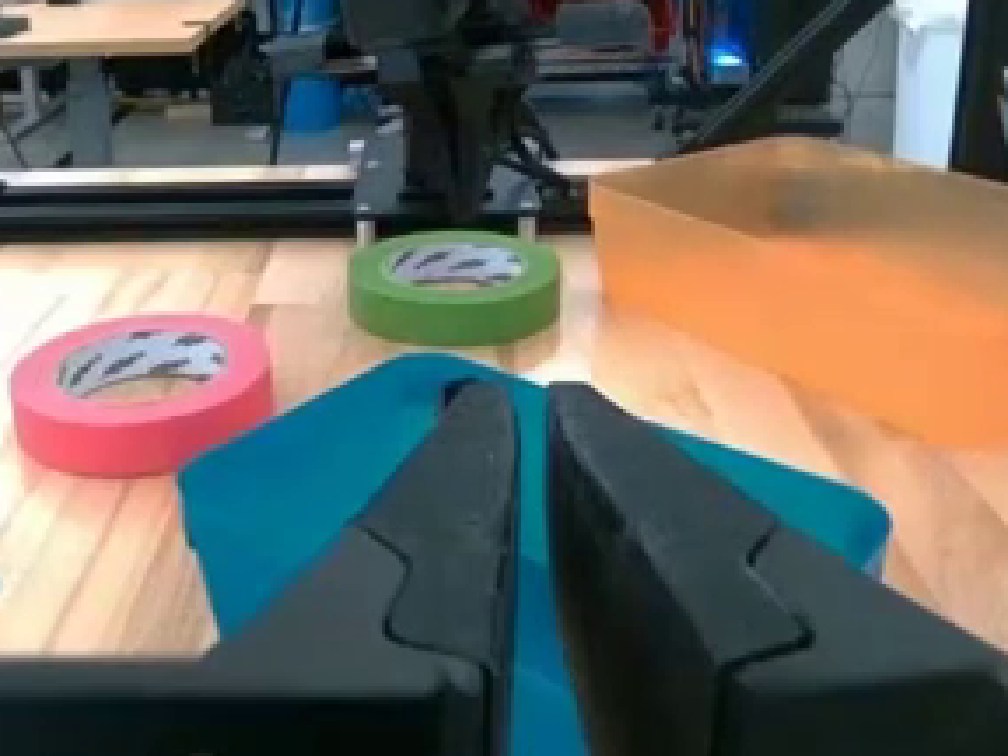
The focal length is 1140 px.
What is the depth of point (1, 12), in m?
2.247
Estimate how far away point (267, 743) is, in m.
0.035
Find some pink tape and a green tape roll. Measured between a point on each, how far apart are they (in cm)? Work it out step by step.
Pink tape: pixel (92, 439), depth ≈ 47.0 cm
Green tape roll: pixel (449, 288), depth ≈ 59.7 cm
Difference across the image ≈ 16.1 cm
Depth difference = 59.7 − 47.0 = 12.7 cm
Distance = √(difference across the image² + depth difference²) = √(16.1² + 12.7²) = 20.5 cm
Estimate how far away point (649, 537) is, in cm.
7.4
